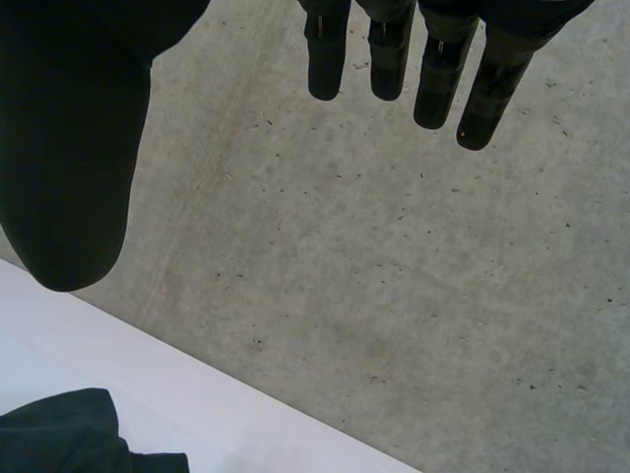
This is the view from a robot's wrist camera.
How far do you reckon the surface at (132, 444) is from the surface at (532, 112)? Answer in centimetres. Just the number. 71.1
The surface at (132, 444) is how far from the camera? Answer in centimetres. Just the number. 43.5
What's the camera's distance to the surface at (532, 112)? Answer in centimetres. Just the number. 59.8
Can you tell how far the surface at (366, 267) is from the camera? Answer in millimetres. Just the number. 644
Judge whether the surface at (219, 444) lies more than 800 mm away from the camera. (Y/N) N
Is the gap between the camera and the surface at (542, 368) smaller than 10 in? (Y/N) N
